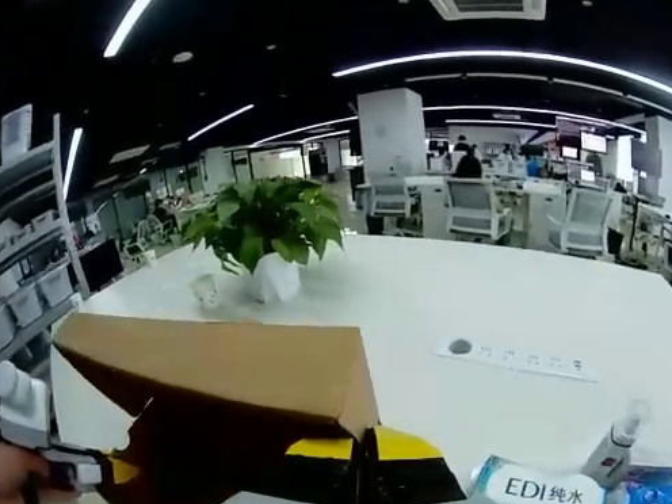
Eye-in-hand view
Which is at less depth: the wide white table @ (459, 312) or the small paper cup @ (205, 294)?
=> wide white table
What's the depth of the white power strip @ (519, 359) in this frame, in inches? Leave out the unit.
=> 14.2
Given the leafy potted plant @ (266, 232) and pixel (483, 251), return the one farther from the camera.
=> pixel (483, 251)
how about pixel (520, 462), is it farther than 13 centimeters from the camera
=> yes
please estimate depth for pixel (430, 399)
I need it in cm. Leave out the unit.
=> 33.1
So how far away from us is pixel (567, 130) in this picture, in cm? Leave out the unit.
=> 212.8
